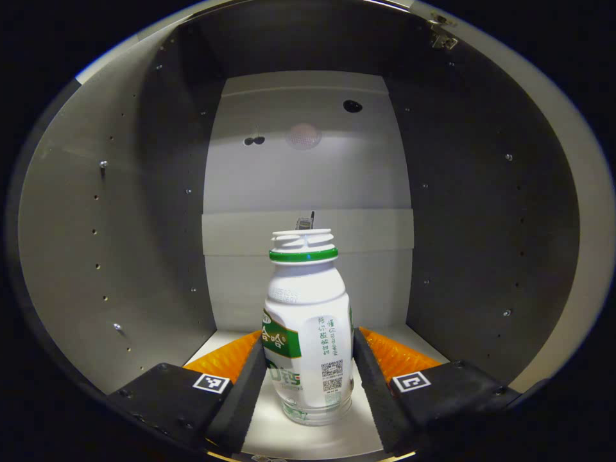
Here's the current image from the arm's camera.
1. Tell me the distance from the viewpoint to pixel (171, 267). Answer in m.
0.218 meters
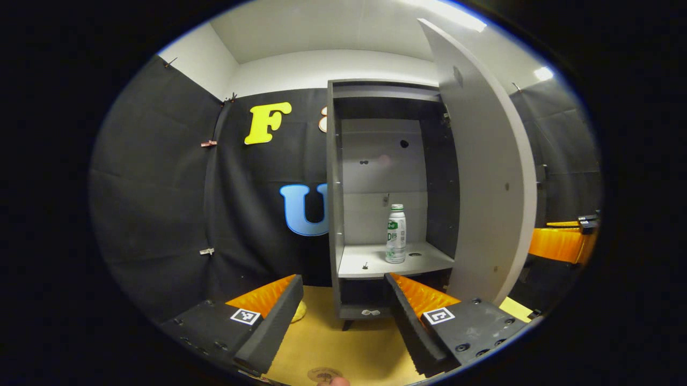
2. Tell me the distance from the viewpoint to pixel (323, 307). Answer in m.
0.634 meters
